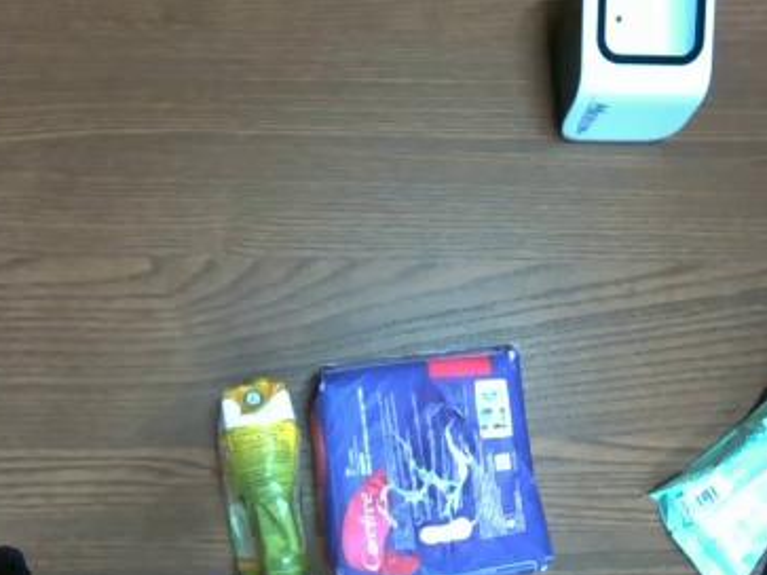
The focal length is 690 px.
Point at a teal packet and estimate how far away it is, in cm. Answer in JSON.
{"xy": [727, 502], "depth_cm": 43.1}
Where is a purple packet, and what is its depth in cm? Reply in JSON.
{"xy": [432, 508], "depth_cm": 37.6}
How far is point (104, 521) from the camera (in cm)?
41.4
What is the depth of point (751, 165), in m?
0.504
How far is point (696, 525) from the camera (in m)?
0.437
